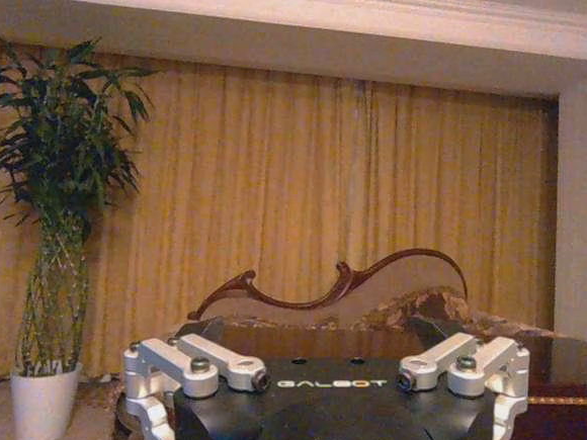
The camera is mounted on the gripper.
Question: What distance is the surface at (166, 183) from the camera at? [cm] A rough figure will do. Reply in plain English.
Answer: The estimated depth of the surface at (166, 183) from the camera is 287 cm.

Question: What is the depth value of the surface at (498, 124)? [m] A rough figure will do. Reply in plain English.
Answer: The surface at (498, 124) is at a depth of 3.17 m.

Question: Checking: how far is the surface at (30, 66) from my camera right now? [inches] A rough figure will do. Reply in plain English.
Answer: The estimated depth of the surface at (30, 66) from the camera is 104 in.

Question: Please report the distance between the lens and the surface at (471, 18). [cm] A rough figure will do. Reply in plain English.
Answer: Relative to the camera, the surface at (471, 18) sits at a depth of 230 cm.

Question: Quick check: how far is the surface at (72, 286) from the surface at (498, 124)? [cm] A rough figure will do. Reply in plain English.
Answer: Taking depth into account, the surface at (72, 286) and the surface at (498, 124) are 324 cm apart.

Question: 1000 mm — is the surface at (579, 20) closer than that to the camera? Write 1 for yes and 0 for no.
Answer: 0

